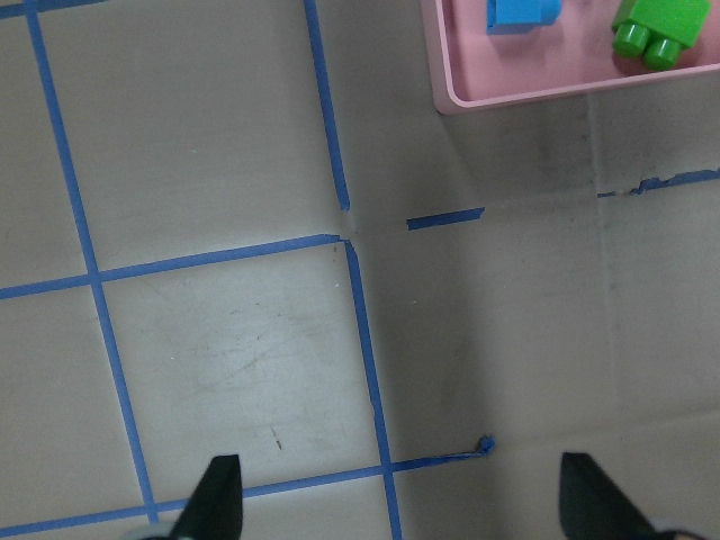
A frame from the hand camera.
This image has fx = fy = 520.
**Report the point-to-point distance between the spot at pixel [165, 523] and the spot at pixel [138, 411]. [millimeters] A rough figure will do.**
123 mm

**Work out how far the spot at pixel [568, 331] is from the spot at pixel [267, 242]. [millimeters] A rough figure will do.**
305 mm

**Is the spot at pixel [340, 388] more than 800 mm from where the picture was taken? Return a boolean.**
False

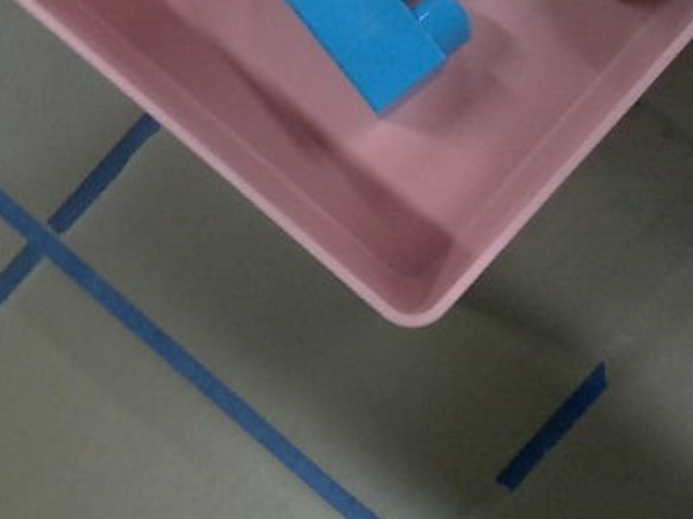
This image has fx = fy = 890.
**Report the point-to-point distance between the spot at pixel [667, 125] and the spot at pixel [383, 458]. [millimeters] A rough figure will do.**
203 mm

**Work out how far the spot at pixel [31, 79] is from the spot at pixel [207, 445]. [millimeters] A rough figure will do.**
190 mm

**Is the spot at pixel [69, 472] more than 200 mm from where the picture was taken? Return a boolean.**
True

